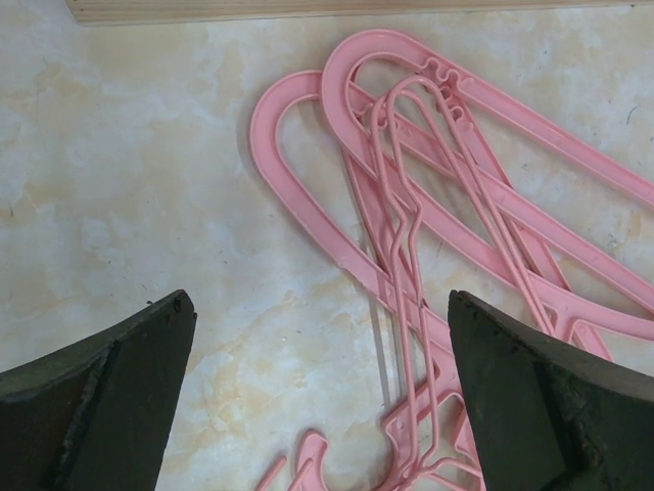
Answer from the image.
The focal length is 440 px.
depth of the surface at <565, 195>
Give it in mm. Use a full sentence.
In camera coordinates, the surface at <565, 195> has a depth of 318 mm.
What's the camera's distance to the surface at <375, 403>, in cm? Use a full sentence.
The surface at <375, 403> appears at a camera distance of 27.7 cm.
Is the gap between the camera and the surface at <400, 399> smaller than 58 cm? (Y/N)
Y.
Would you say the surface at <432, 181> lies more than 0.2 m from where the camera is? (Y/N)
Y.
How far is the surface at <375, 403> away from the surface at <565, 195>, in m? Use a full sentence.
The Euclidean distance from the surface at <375, 403> to the surface at <565, 195> measures 0.199 m.
